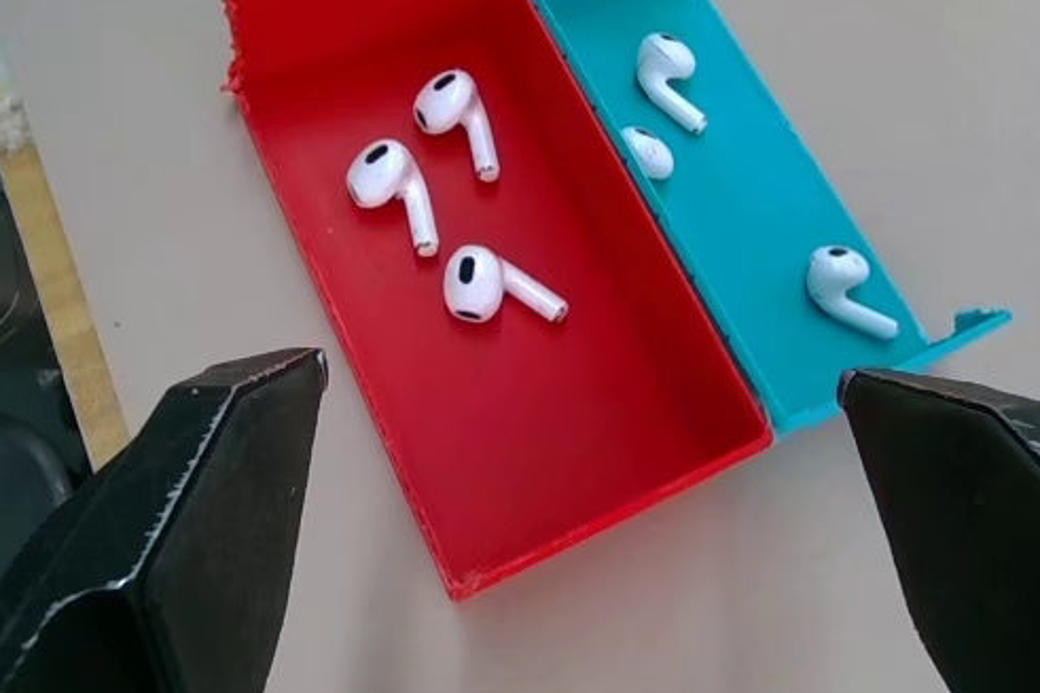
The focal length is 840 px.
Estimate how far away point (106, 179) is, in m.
0.214
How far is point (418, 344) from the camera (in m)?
0.208
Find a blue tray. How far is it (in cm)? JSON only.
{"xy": [746, 206], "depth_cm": 24.3}
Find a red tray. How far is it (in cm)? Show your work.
Position in the image: (534, 431)
Opposite edges: (327, 305), (620, 161)
Apparent size = sqrt((620 - 327)**2 + (305 - 161)**2) = 326 px
Actual size ~ 8.1 cm
Depth = focal length * actual size / apparent size = 840 * 8.1 / 326 = 20.9 cm
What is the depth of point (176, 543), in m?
0.061
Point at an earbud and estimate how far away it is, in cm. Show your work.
Position in the image: (384, 174)
Opposite edges: (359, 155), (437, 233)
Apparent size = sqrt((437 - 359)**2 + (233 - 155)**2) = 110 px
Actual size ~ 2.8 cm
Depth = focal length * actual size / apparent size = 840 * 2.8 / 110 = 21.4 cm
